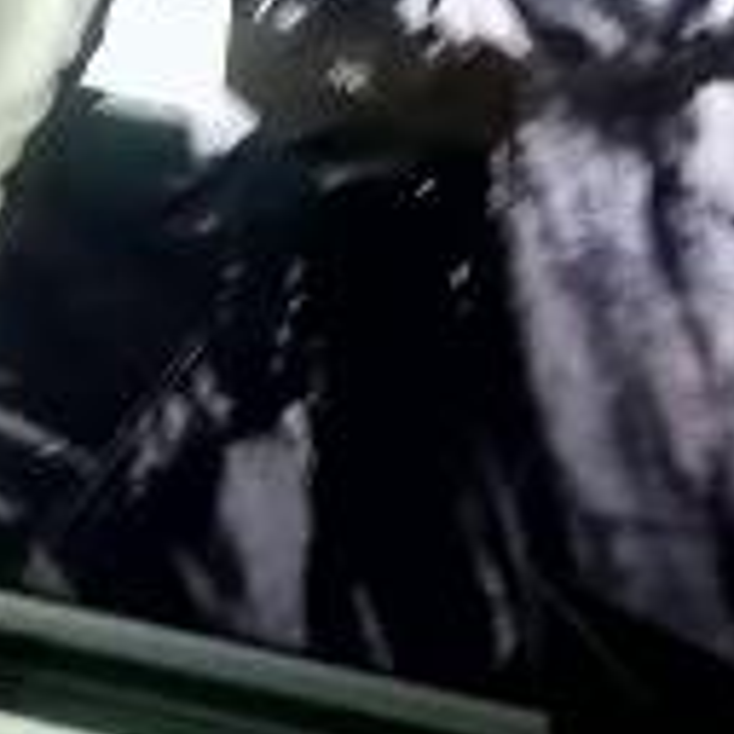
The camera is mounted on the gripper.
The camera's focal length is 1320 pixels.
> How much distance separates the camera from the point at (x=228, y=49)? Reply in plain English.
The scene depth at the point at (x=228, y=49) is 339 mm.
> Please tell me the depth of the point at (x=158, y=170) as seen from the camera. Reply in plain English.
The distance from the camera to the point at (x=158, y=170) is 349 mm.
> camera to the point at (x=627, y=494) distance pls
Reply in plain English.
In this image, the depth of the point at (x=627, y=494) is roughly 359 mm.
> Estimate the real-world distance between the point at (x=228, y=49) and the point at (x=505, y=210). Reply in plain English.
The actual distance between the point at (x=228, y=49) and the point at (x=505, y=210) is close to 81 mm.
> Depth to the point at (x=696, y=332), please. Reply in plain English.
The estimated depth of the point at (x=696, y=332) from the camera is 345 mm.
